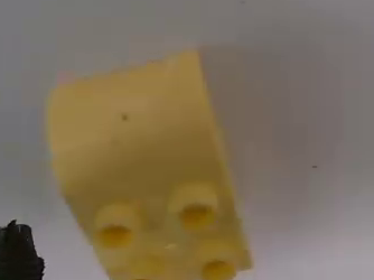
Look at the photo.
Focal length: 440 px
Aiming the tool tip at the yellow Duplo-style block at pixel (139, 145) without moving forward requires 14 millimeters to the left and 28 millimeters up.
